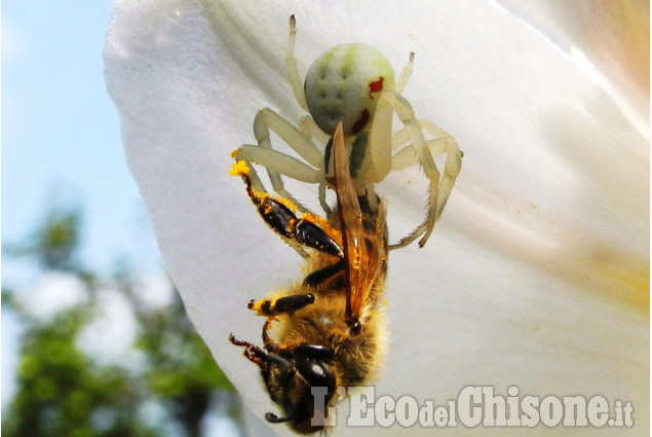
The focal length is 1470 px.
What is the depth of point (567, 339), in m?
0.076
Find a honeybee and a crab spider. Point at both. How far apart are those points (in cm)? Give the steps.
Honeybee: at (324, 298), depth ≈ 6.6 cm
Crab spider: at (363, 126), depth ≈ 6.8 cm
Gap across the image ≈ 0.8 cm
Depth gap = 6.8 - 6.6 = 0.2 cm
Total distance = √(gap across the image² + depth gap²) = √(0.8² + 0.2²) = 0.8 cm
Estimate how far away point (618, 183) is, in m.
0.073
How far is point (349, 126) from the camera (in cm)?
6.7
